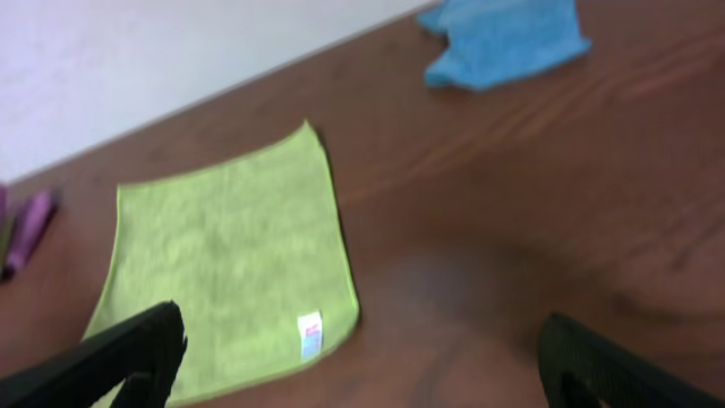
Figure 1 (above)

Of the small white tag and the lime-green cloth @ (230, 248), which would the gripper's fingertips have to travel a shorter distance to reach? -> The small white tag
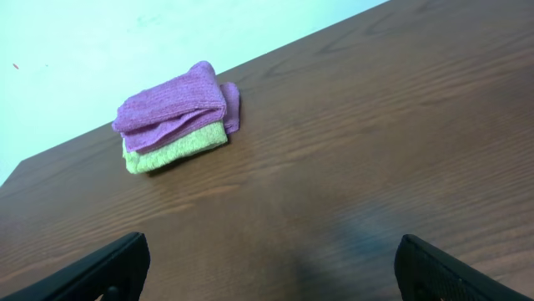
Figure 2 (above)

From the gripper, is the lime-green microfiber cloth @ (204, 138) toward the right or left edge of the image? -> Left
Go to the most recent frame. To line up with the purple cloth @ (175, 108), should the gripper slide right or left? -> Left
